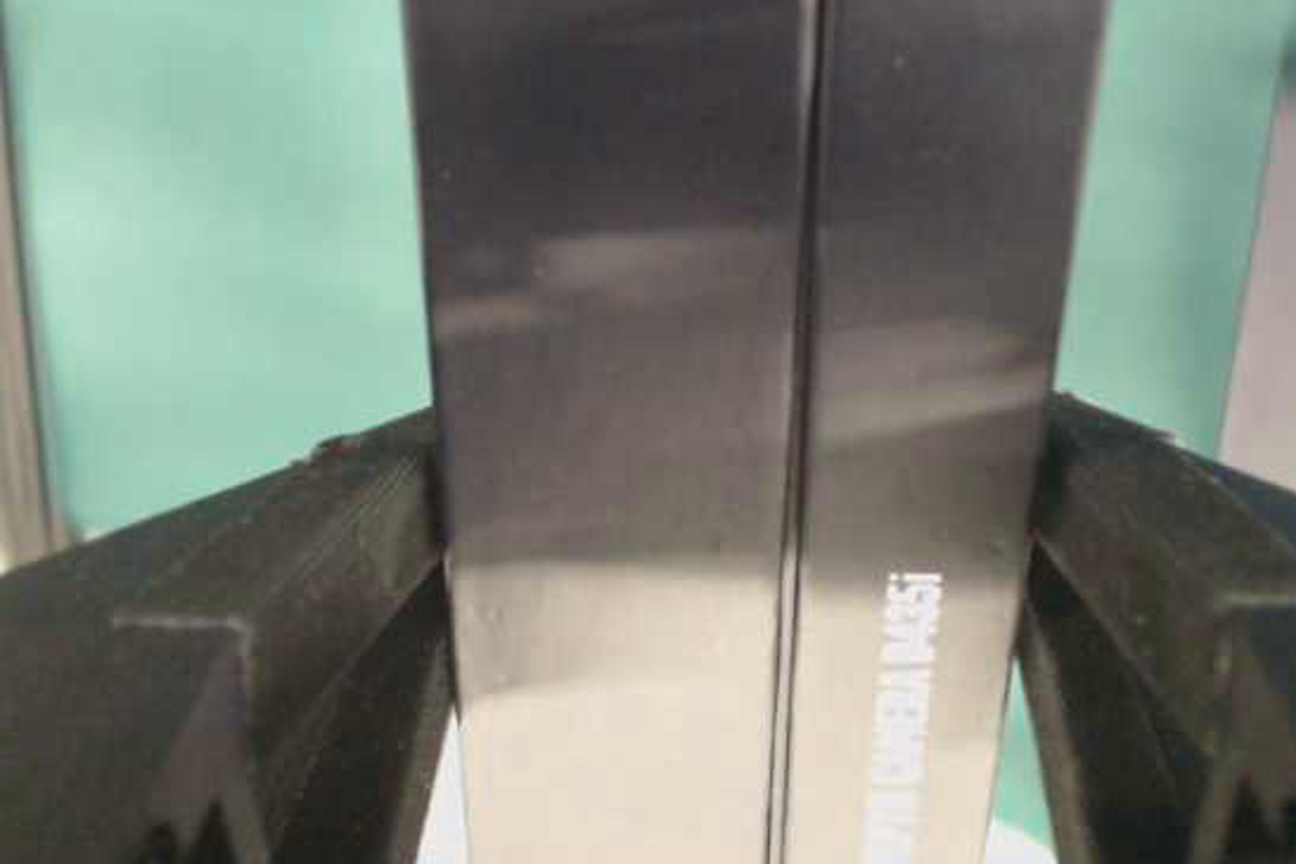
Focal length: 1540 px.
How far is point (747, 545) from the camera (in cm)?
12.9
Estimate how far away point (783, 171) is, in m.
0.111
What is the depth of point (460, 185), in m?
0.111
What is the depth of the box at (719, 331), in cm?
11.8
